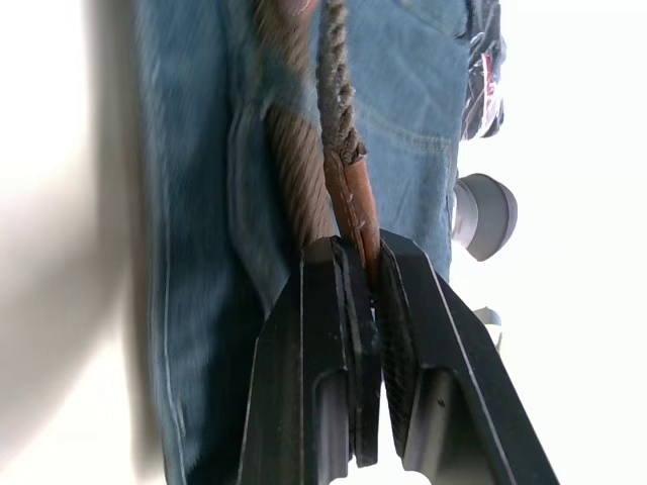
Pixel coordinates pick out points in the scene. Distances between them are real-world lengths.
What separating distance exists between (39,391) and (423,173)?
0.587ft

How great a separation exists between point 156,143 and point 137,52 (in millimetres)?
18

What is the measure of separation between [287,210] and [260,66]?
0.035 meters

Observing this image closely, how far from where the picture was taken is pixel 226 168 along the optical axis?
0.317 feet

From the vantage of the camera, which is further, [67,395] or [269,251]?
[269,251]

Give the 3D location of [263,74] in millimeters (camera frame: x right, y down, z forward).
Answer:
(-14, -39, 96)

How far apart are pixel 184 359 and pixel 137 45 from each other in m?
0.069

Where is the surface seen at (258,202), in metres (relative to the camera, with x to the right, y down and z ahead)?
(-0.016, -0.008, 0.098)

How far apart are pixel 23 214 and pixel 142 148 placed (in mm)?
25

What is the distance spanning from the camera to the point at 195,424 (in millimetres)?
98

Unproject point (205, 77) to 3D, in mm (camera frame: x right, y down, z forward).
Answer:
(-26, -36, 90)

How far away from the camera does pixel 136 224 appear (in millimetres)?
85

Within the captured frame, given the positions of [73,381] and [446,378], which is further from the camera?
[73,381]

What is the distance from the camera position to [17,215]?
0.222ft

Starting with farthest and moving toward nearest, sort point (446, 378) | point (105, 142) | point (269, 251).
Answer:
point (269, 251) → point (105, 142) → point (446, 378)

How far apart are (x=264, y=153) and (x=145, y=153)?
27mm

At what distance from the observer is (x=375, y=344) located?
0.209 feet

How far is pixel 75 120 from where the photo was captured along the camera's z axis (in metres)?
0.074

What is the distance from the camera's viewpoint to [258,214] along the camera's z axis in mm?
98

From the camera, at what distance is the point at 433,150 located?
8.19 inches

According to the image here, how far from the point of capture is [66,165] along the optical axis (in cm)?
7.3

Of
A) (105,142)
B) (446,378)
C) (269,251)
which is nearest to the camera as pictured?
(446,378)
